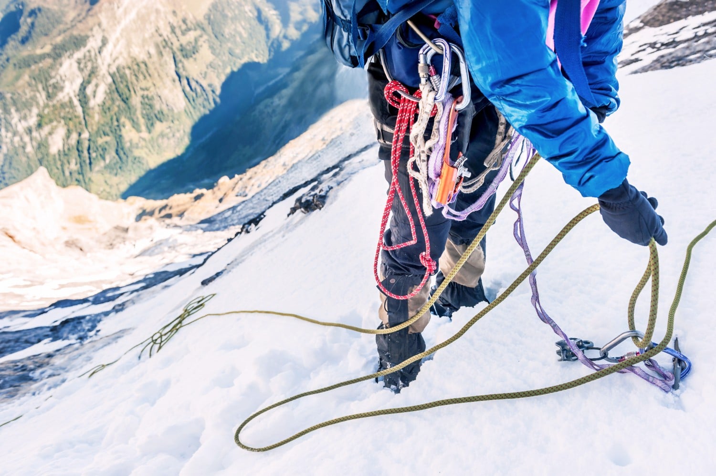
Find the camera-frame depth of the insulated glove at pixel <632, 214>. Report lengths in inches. 39.4
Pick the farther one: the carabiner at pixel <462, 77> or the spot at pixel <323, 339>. spot at pixel <323, 339>
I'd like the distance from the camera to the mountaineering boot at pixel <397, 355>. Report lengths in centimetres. 146.3
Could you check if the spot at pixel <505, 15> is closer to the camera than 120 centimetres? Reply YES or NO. YES
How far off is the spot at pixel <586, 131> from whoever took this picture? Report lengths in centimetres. 88.2
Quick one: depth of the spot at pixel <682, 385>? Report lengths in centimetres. 105.1
